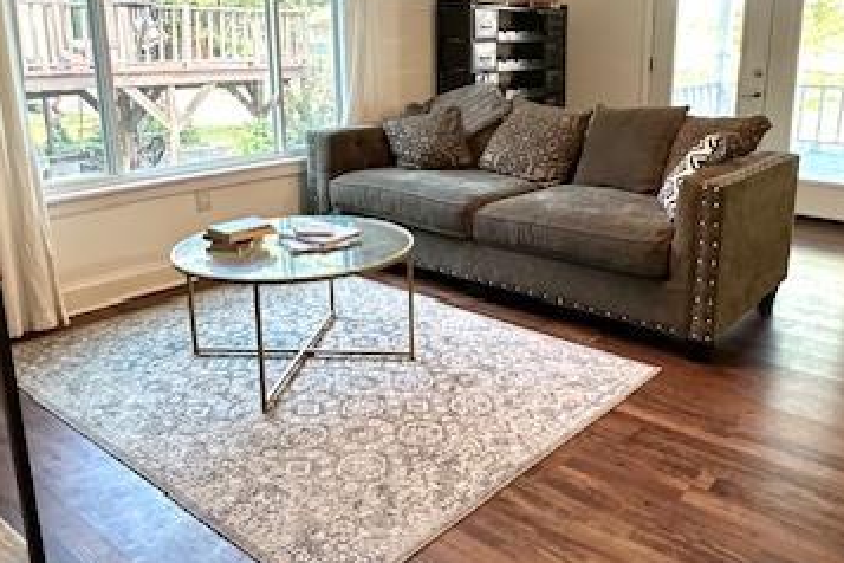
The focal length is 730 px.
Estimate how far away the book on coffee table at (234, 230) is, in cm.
276.2
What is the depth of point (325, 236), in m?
2.869
